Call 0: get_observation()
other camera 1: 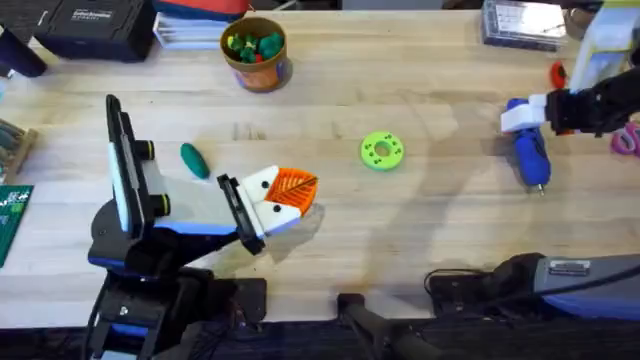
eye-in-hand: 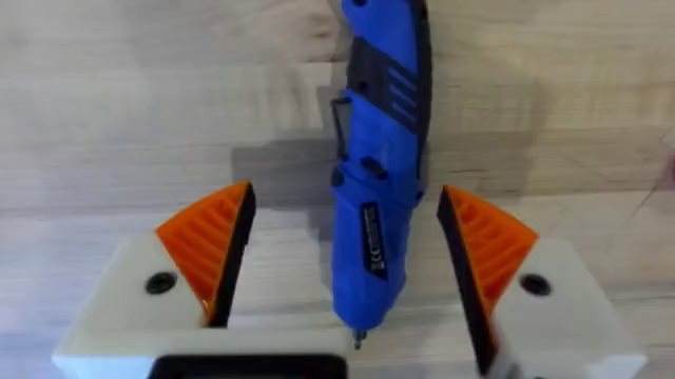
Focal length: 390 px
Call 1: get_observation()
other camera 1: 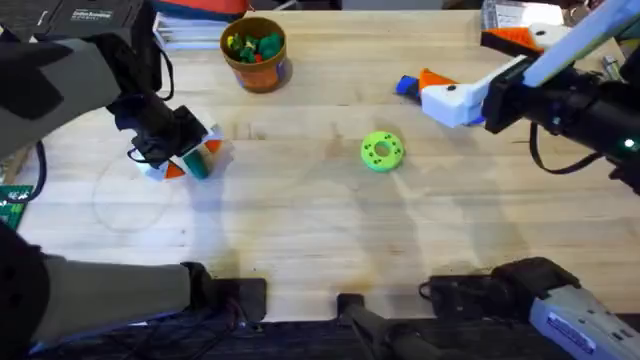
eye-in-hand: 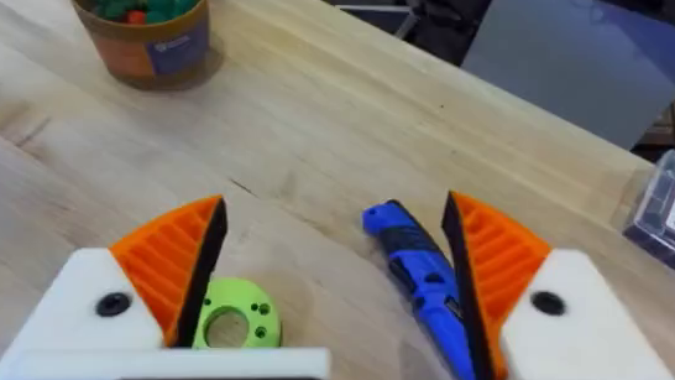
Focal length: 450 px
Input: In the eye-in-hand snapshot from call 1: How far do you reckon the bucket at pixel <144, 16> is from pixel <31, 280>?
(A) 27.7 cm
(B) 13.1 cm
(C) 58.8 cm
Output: A
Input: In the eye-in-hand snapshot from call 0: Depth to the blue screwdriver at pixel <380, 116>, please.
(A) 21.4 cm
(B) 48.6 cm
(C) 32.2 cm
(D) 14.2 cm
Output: A
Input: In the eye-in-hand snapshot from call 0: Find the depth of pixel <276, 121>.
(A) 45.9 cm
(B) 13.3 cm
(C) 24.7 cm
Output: C
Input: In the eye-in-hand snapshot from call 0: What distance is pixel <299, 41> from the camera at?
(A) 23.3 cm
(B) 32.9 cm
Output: A
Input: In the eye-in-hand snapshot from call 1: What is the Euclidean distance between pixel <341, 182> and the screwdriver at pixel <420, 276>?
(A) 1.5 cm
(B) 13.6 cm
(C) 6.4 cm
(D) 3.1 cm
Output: B
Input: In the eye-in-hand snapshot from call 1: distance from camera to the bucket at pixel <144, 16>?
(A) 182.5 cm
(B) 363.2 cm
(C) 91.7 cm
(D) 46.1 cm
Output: D
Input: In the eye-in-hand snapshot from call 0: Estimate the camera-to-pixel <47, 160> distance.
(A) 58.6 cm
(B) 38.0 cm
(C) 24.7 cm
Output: C
